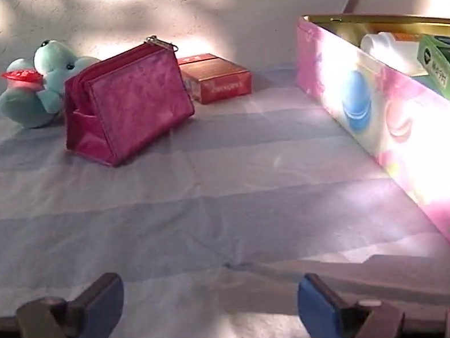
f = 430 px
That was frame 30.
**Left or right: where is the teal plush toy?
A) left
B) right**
A

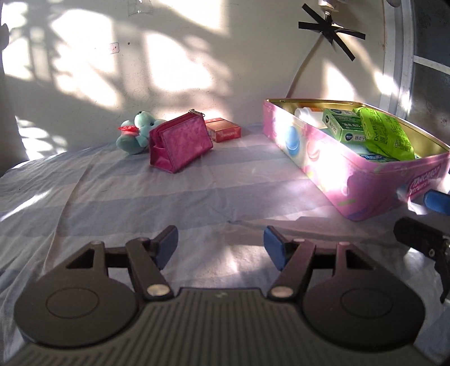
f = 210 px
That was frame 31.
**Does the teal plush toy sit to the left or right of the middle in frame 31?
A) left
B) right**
A

